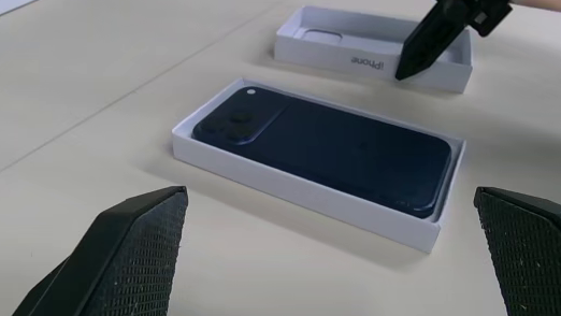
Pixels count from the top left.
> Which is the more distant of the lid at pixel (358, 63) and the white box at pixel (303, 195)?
lid
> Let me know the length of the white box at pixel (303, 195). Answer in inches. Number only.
6.9
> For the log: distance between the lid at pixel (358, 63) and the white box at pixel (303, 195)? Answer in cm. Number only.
18.9
